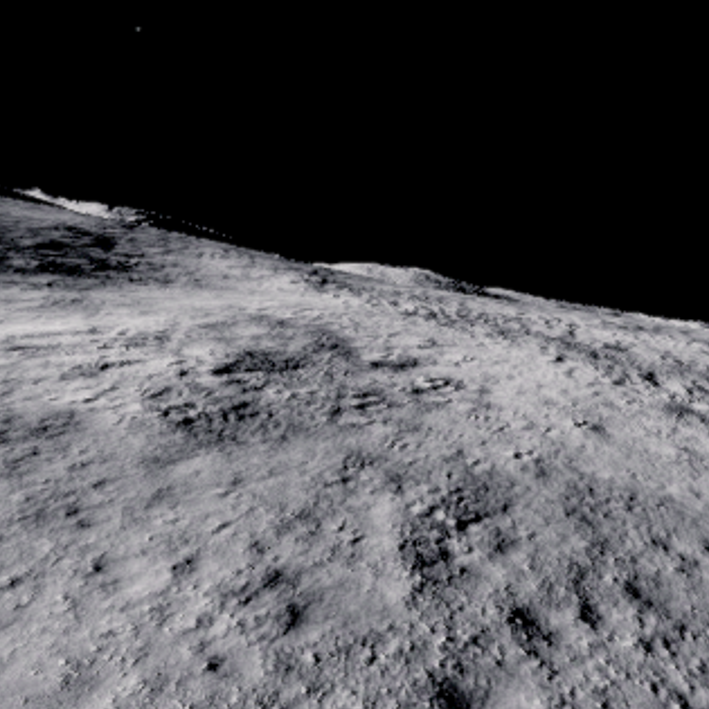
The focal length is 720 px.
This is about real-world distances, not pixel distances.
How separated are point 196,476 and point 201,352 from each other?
12272 millimetres

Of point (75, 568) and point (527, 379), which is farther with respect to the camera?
point (527, 379)

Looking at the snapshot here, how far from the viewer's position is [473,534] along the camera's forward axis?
12.7 m

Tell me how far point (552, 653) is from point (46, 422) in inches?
452

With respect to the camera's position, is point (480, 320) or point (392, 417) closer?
point (392, 417)

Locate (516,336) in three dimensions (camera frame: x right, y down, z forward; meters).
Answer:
(9.63, -1.02, 41.41)

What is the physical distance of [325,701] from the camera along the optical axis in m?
8.44

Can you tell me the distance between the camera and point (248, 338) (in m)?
30.6

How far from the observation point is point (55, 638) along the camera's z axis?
9.31 meters

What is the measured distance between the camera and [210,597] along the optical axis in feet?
33.8

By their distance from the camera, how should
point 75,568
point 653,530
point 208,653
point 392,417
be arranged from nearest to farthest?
point 208,653, point 75,568, point 653,530, point 392,417

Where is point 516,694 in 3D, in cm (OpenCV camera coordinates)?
(196, 400, 865)

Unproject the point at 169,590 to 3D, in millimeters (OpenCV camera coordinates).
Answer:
(-2282, 3056, 10412)

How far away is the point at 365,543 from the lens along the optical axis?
12.1 m

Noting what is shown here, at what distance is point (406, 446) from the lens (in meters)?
17.1

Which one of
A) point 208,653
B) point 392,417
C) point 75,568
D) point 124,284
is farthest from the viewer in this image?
point 124,284

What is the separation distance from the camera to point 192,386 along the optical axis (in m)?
20.8

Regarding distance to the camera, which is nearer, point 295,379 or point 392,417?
point 392,417

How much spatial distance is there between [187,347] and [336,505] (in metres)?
14.7

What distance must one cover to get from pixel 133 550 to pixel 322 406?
9007 millimetres

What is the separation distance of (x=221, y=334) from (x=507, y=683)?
78.5 ft

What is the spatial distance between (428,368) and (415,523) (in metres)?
14.7

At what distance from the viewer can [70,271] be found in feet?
159
